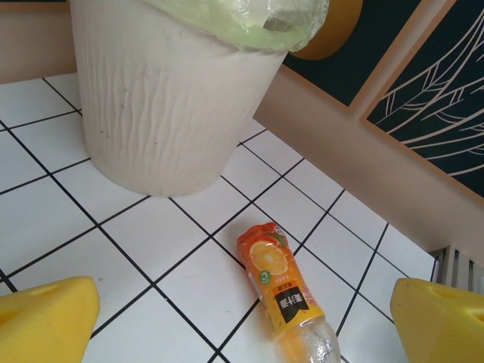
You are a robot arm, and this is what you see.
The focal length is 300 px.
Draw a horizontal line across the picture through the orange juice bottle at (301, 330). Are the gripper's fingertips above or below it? above
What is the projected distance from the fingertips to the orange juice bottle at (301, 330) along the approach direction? 0.137 m
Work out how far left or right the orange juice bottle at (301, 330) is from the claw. right by 0.060 m
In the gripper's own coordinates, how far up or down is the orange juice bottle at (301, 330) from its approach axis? down by 0.199 m
